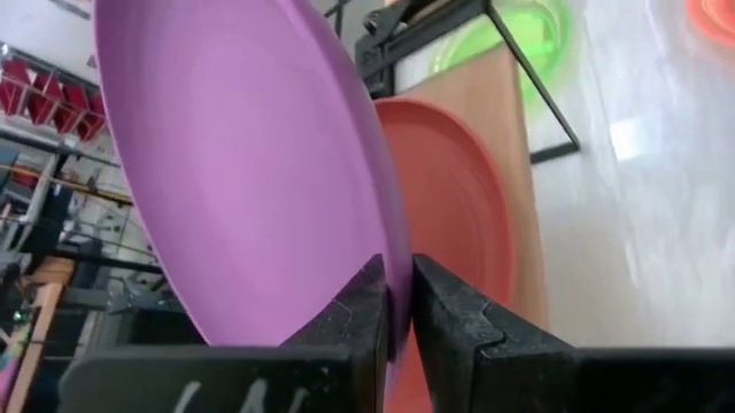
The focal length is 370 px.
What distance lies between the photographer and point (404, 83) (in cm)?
47.0

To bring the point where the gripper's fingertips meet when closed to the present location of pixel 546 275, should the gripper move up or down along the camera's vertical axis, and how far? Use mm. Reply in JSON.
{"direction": "down", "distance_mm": 34}

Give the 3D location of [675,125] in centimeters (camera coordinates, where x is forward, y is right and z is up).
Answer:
(26.4, 21.9, 6.0)

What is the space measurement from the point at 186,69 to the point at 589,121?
0.983 ft

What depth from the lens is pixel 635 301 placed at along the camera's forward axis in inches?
9.93

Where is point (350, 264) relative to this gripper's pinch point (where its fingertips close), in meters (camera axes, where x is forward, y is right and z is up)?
(0.016, -0.017, 0.001)

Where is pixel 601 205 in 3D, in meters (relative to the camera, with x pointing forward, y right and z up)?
(0.283, 0.177, 0.003)

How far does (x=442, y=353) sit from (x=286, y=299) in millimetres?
101

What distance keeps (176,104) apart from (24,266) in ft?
8.972

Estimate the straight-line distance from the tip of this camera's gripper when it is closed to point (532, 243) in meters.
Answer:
0.080

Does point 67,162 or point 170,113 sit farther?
point 67,162

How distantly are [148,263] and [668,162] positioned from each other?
118.00 inches

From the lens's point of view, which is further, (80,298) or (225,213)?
(80,298)

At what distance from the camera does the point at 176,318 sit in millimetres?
1976

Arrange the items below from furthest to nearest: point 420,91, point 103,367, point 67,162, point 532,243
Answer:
point 67,162 → point 420,91 → point 532,243 → point 103,367

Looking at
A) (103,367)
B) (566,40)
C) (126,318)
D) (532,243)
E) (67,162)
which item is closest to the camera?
(103,367)

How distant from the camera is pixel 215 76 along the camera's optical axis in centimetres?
15.1

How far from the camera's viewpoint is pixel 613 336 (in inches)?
10.02

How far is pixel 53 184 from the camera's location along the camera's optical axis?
218.2 centimetres

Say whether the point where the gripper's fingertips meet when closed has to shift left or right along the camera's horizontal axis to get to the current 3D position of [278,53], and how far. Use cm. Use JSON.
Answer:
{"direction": "left", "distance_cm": 3.9}

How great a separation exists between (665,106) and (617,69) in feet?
0.168

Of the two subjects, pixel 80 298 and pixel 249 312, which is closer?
pixel 249 312

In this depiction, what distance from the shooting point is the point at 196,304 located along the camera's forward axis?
0.644ft

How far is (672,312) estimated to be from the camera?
0.778ft

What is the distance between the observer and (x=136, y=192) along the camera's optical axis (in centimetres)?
20.1

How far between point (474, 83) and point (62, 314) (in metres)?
2.513

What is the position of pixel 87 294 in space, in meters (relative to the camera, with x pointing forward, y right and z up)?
(2.052, -1.577, -0.473)
